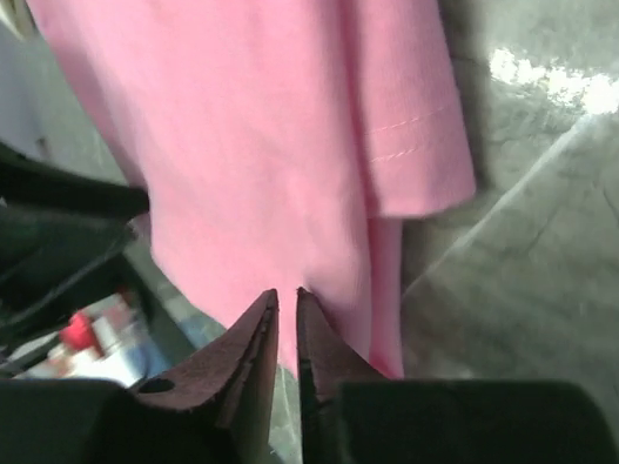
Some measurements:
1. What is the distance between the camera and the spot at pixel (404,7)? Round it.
9 centimeters.
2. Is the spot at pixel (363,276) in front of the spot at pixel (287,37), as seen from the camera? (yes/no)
No.
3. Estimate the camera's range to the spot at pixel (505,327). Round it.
11 centimeters.
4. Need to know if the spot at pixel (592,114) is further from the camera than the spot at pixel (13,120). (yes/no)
No.
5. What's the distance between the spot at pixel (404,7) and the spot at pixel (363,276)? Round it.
7 centimeters.
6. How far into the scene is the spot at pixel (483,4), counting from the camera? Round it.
9 centimeters.
